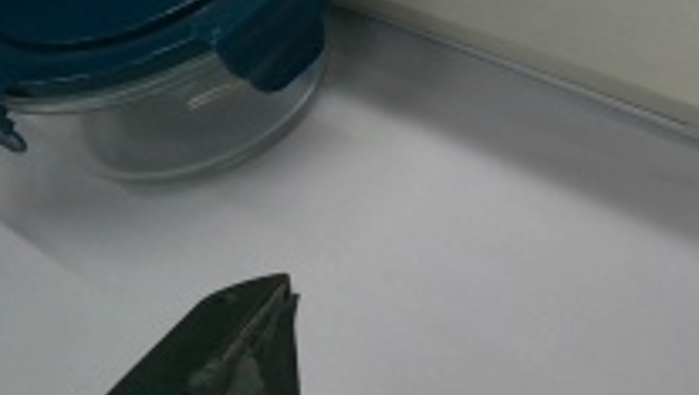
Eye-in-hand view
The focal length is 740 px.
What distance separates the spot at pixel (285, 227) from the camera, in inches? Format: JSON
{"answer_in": 11.1}
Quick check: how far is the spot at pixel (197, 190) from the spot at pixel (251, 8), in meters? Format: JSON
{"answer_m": 0.082}
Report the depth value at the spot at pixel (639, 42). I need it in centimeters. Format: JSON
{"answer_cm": 27.5}
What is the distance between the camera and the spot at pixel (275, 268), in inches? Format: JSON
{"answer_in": 10.6}
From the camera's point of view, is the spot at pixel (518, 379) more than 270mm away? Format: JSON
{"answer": false}
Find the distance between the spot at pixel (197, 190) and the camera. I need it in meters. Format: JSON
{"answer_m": 0.307}
